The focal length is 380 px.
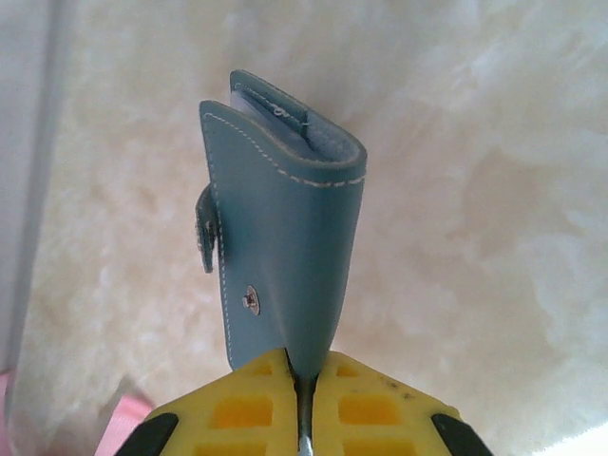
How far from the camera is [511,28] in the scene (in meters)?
0.111

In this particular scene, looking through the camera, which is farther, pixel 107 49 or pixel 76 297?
pixel 76 297

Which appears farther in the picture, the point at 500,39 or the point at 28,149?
the point at 28,149

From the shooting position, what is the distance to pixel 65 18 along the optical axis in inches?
8.25

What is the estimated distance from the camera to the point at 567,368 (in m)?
0.131

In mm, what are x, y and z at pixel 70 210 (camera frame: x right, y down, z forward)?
(-161, -15, 255)

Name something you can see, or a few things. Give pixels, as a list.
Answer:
- teal wallet (286, 229)

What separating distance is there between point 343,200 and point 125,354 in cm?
27.0

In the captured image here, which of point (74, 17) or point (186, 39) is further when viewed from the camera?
point (74, 17)

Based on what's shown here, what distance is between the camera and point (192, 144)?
0.185 meters

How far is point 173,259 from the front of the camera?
0.714 ft

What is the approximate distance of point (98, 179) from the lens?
9.05 inches

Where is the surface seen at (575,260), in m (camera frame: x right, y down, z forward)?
(0.088, 0.009, 0.121)

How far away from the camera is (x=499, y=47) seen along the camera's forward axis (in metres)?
0.114

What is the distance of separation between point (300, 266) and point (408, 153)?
0.081 metres

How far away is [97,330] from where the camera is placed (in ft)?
0.943

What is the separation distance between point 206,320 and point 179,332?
3.0 cm

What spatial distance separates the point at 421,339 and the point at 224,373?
4.99 inches
